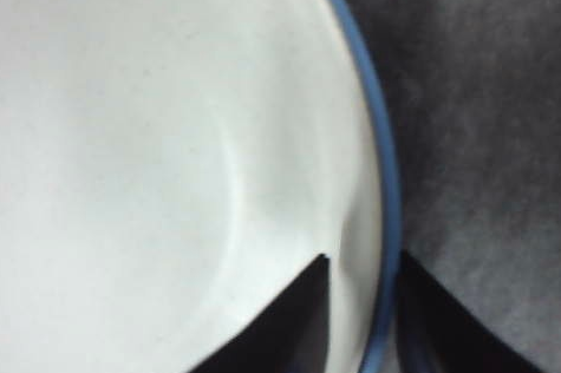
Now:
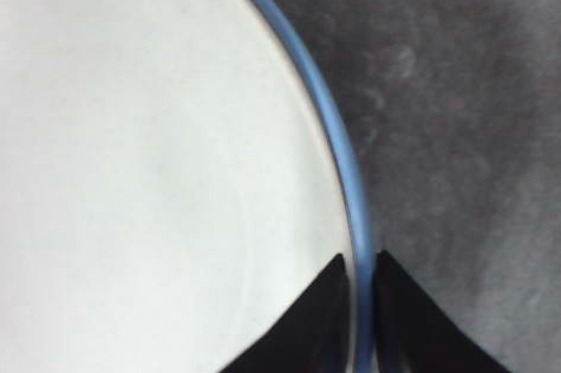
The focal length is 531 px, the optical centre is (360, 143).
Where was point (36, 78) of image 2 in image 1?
out of view
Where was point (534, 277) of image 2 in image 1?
[479, 243]
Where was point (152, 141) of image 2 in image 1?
out of view
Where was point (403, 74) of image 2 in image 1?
out of view
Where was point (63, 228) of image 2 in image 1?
out of view
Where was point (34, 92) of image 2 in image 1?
out of view
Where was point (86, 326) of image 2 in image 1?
out of view
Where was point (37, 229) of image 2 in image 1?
out of view
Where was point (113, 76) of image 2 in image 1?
out of view
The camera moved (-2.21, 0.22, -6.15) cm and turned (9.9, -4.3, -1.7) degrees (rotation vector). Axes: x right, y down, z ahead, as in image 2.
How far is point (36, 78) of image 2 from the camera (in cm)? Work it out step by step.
In image 1: out of view, so can't triangulate
Depth by eye: about 16.9 cm
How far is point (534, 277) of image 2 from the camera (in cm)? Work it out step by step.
In image 1: (479, 243)
Lens distortion: small
With the camera's turn undone = (479, 243) rotated by (-9.9, 4.3, 1.7) degrees = (524, 350)
Shift in y = 350 - 277 = 73 px
Pixels from centre = 350 - 143 = 207 px
Depth = (focal length * move down - pixels from centre * move ahead) / shift = (531 * 0.22 - 207 * (-6.15)) / 73 = (116.82 - (-1273.05)) / 73 = 1389.87 / 73 = 19.0 cm
